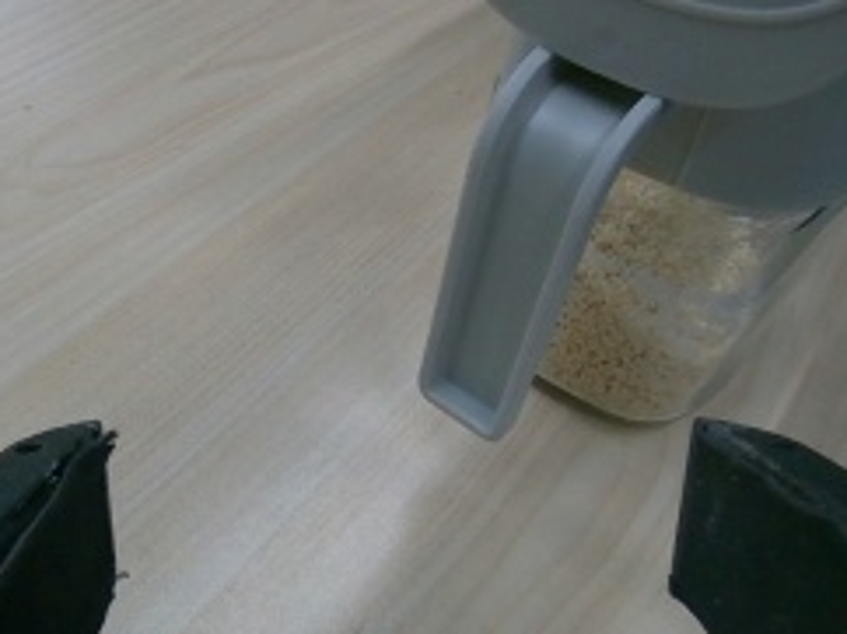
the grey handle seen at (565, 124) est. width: 2cm
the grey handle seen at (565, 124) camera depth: 12cm
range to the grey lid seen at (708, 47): 10cm
